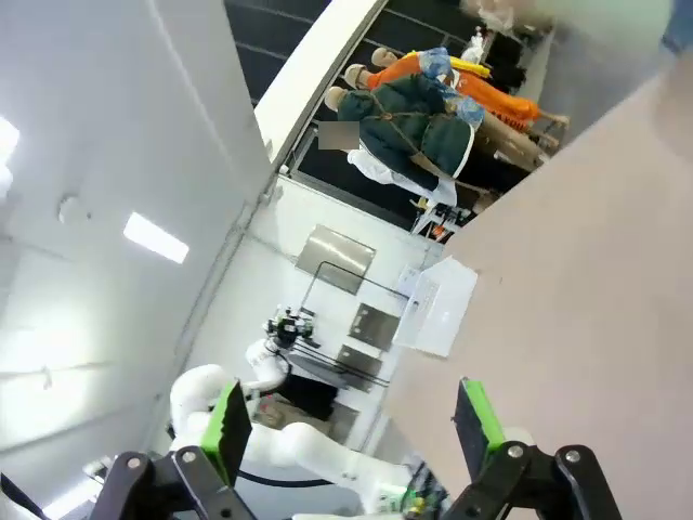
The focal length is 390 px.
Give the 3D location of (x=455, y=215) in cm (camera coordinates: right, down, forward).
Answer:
(86.4, -48.6, 310.4)

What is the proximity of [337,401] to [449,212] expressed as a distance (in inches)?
91.12

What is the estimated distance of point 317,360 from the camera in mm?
4130

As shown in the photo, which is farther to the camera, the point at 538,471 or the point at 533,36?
the point at 533,36

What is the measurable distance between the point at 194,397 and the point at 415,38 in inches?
201.03

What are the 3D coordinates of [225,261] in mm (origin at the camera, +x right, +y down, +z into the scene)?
(-1258, -138, 3920)

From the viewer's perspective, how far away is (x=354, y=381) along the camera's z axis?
4.13 metres

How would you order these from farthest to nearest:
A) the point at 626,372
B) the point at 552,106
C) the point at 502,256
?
the point at 552,106 → the point at 502,256 → the point at 626,372

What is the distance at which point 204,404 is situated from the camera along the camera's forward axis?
40.29 inches

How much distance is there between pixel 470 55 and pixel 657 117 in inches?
176.85

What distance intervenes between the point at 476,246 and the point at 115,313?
2.43 m

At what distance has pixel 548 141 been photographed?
260.2 cm

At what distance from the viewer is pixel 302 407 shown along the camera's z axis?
12.780 ft

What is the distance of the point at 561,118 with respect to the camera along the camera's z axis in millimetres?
2478

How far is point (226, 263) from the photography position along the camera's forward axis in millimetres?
4009

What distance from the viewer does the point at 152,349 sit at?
121.99 inches

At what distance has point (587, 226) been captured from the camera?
1.459ft

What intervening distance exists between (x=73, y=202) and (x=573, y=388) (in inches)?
82.71

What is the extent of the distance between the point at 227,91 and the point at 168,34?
0.91 m

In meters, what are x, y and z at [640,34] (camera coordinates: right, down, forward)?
(1.871, -1.545, 1.673)

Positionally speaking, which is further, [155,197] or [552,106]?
[552,106]

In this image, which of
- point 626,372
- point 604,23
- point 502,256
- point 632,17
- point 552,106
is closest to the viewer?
point 626,372

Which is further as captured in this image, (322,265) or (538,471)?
(322,265)
